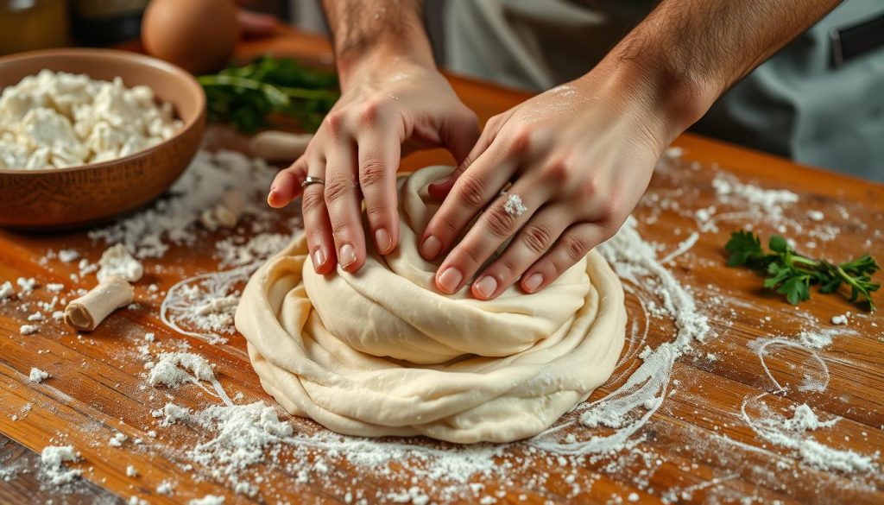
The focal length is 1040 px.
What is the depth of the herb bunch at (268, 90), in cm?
98.9
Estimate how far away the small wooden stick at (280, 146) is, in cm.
91.2
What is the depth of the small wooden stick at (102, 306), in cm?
71.0
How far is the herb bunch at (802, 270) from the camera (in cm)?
76.7
